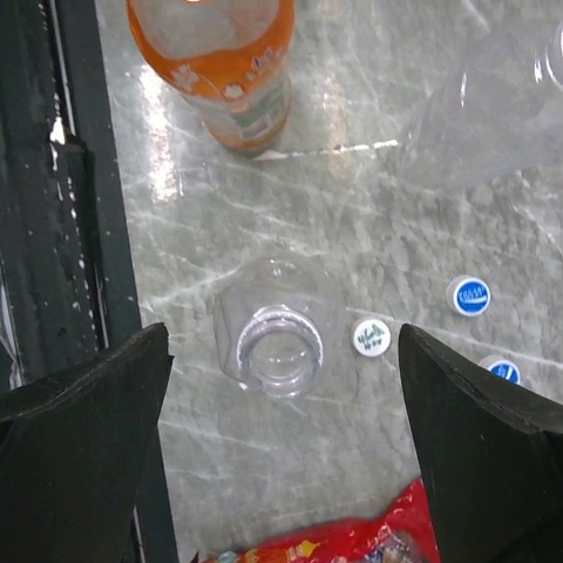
**Question:** The colourless plastic bottle located at (536,87) would end up on which side, right or left, if the picture were turned through 180°?
**Answer:** Left

**Question:** Reading the image line by line, starting at the top like a page of text, which of the colourless plastic bottle located at (536,87) or the blue-topped bottle cap located at (468,293) comes earlier?
**Answer:** The colourless plastic bottle

**Question:** To crop the colourless plastic bottle located at (536,87) out of the photo while keeping the blue-topped bottle cap located at (468,293), which edge should you trim from: top or bottom?
**Answer:** Top

**Question:** Pulled directly away from the camera, would the blue-topped bottle cap located at (468,293) lead the way ahead of the colourless plastic bottle located at (536,87)?
**Answer:** Yes

**Question:** Consider two claims. First: the blue-topped bottle cap located at (468,293) is farther from the lens than the colourless plastic bottle located at (536,87). Second: the colourless plastic bottle located at (536,87) is farther from the lens than the blue-topped bottle cap located at (468,293). Which one is correct, the second claim or the first claim?
**Answer:** The first claim

